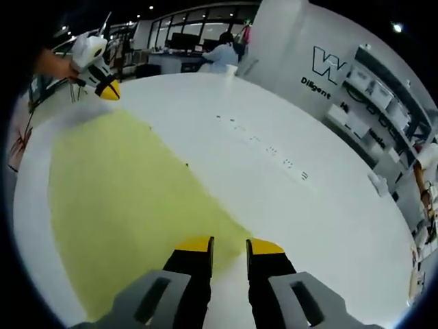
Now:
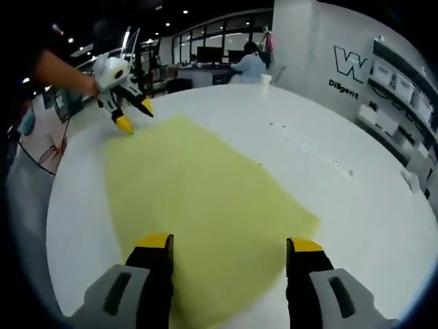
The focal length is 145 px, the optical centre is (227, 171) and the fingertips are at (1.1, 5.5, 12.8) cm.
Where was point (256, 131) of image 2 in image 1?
[199, 125]
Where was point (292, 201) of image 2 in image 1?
[217, 207]
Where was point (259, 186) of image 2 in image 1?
[179, 190]
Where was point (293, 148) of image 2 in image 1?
[239, 145]
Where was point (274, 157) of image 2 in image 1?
[209, 156]
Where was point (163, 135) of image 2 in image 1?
[105, 129]
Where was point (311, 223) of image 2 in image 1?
[232, 231]
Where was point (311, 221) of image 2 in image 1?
[233, 229]
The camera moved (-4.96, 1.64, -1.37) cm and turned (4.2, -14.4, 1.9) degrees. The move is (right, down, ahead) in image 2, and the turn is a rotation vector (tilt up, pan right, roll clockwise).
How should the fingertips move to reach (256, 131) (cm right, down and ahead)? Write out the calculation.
In image 1: (199, 125)
Lens distortion: too large to triangulate
Depth by eye ≈ 30.7 cm
Right of the camera ≈ 6.5 cm
Down from the camera ≈ -8.7 cm
From the fingertips = (right, down, depth) - fingertips = (6.5, -8.7, 30.7) - (1.1, 5.5, 12.8) = (5.4, -14.2, 17.9) cm
Between the fingers? no
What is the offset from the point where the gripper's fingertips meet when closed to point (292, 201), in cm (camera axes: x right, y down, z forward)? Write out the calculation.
In image 1: (217, 207)
Lens distortion: too large to triangulate
Depth by eye ≈ 17.6 cm
Right of the camera ≈ 8.6 cm
Down from the camera ≈ 3.9 cm
From the fingertips = (right, down, depth) - fingertips = (8.6, 3.9, 17.6) - (1.1, 5.5, 12.8) = (7.5, -1.6, 4.8) cm
Between the fingers? no
